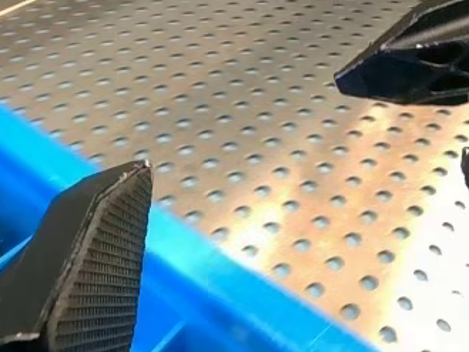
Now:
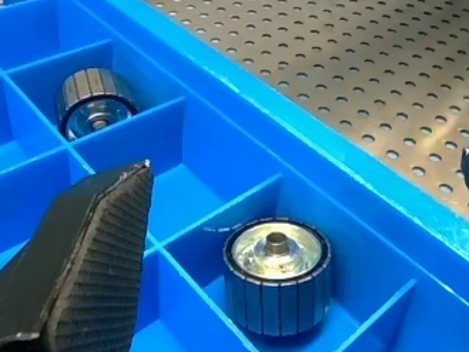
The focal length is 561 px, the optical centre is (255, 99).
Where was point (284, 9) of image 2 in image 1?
[177, 48]
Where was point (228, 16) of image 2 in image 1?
[114, 68]
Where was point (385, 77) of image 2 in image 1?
[300, 118]
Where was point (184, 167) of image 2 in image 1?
hidden
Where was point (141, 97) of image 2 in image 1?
[5, 219]
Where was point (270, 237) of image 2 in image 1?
out of view
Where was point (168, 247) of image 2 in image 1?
out of view
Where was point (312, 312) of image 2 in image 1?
out of view
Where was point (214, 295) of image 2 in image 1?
out of view
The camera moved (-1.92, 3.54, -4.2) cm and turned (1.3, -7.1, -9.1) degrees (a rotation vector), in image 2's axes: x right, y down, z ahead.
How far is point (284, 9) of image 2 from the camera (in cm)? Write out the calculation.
In image 1: (177, 48)
Lens distortion: small
Without the rotation = (177, 48) rotated by (-1.3, 7.1, 9.1) degrees = (255, 55)
Parallax in y = 55 - 9 = 46 px
Pixels from centre = 55 - 99 = -44 px
Depth = (focal length * move down - pixels from centre * move ahead) / parallax = (561 * 3.54 - (-44) * (-4.2)) / 46 = (1985.94 - 184.8) / 46 = 1801.14 / 46 = 39.2 cm
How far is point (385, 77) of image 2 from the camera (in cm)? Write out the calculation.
In image 1: (300, 118)
Lens distortion: small
Without the rotation = (300, 118) rotated by (-1.3, 7.1, 9.1) degrees = (366, 144)
Parallax in y = 144 - 77 = 67 px
Pixels from centre = 144 - 99 = 45 px
Depth = (focal length * move down - pixels from centre * move ahead) / parallax = (561 * 3.54 - 45 * (-4.2)) / 67 = (1985.94 - (-189)) / 67 = 2174.94 / 67 = 32.5 cm
